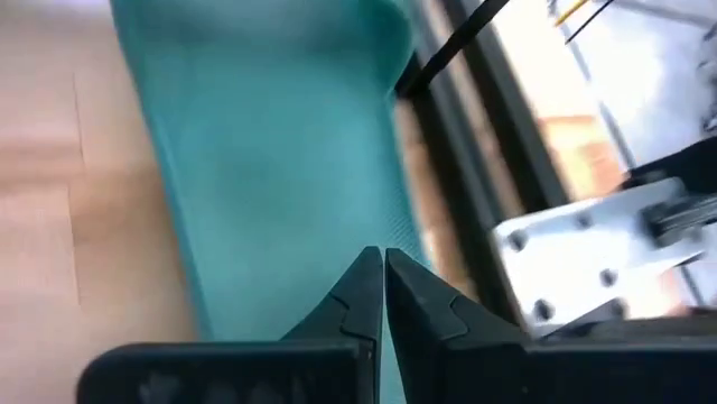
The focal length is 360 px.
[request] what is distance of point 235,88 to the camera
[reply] 0.15 meters.
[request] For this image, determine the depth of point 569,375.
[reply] Roughly 0.04 meters.
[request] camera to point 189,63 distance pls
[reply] It's 0.14 meters away.
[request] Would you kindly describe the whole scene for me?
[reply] The view looks past a gripper towards a long, smooth sheet-like item lying over a light wood-look surface. To the right there are dark parallel rails and a pale metal plate with several round holes or bolts. Much of the picture is blurry, and a bright area is visible in the upper right corner.
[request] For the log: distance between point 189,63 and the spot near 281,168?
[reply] roughly 0.05 meters
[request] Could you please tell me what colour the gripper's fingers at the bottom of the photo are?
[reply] Black
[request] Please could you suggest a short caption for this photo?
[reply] Robot gripper above a long teal sheet
